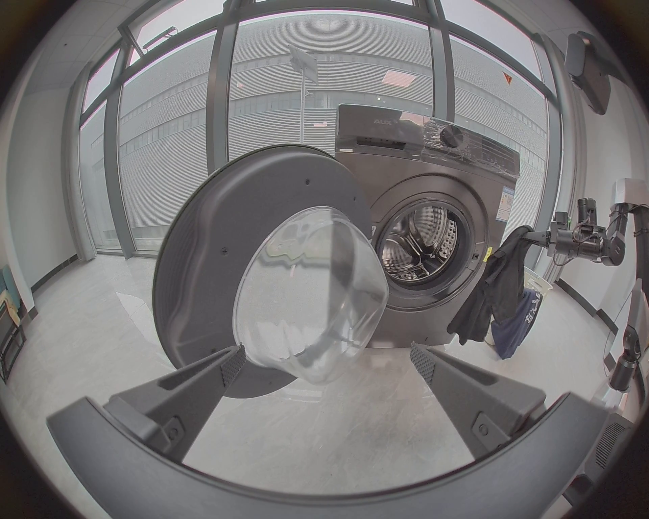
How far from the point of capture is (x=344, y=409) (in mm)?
468

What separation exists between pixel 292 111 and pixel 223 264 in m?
1.228

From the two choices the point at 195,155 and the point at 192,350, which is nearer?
the point at 192,350

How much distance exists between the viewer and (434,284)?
542 millimetres

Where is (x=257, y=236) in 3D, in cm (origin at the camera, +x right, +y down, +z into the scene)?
(-7.2, -2.4, 17.9)

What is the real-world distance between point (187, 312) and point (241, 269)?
7.1cm

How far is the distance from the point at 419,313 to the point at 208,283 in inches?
25.75

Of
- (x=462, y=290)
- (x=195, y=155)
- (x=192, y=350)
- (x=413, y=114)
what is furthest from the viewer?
(x=195, y=155)

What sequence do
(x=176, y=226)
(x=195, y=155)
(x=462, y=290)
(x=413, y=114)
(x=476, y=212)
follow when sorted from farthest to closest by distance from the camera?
(x=195, y=155) → (x=462, y=290) → (x=476, y=212) → (x=413, y=114) → (x=176, y=226)

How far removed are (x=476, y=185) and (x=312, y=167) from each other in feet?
1.569

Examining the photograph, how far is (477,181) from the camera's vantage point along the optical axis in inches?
14.43

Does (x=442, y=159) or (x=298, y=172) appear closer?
(x=298, y=172)

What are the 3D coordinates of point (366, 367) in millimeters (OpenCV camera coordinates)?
(164, 429, 613)

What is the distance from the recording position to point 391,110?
324 mm

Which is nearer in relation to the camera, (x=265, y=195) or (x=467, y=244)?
(x=265, y=195)

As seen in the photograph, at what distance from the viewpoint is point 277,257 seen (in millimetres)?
200

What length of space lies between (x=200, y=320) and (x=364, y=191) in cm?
42.1

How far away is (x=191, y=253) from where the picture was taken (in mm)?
135

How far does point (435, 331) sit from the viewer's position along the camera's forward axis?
0.622 metres

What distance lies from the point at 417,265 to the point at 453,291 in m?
0.295

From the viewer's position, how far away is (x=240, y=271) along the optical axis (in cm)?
17.5

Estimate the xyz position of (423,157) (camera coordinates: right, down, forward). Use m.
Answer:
(0.245, -0.250, 0.362)

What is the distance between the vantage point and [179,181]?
100.8 centimetres
